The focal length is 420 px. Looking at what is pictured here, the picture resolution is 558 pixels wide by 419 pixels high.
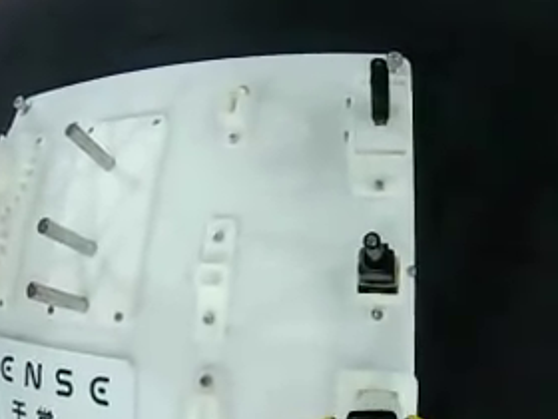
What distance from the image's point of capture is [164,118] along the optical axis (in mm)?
243

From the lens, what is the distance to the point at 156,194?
0.227 meters

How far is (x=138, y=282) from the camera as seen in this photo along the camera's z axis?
0.209m

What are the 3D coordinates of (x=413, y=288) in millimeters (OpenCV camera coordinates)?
(60, 35, 180)

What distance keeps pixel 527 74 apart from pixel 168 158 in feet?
0.716

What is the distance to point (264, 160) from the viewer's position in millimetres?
221

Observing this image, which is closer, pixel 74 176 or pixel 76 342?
pixel 76 342

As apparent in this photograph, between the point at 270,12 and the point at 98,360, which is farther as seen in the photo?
the point at 270,12

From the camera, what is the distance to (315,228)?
0.200 m

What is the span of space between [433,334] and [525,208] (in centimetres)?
8.1

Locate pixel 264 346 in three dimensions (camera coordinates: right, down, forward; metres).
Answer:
(-0.008, 0.061, 0.184)

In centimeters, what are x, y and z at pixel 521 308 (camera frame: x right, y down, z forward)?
(11.2, 4.5, 17.0)

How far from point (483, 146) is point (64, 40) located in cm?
35.2

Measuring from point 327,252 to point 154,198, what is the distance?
0.101 metres

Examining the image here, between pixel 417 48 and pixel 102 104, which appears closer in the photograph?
pixel 417 48

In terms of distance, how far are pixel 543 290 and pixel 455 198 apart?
6.4 centimetres

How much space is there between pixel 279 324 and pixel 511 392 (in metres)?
0.112

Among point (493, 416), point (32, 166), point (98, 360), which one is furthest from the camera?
point (32, 166)

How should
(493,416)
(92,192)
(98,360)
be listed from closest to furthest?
(493,416)
(98,360)
(92,192)

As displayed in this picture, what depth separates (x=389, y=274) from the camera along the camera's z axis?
16.4cm

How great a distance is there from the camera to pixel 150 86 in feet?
0.863

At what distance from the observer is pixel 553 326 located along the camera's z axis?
0.163 m

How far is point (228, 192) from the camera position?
0.716 feet
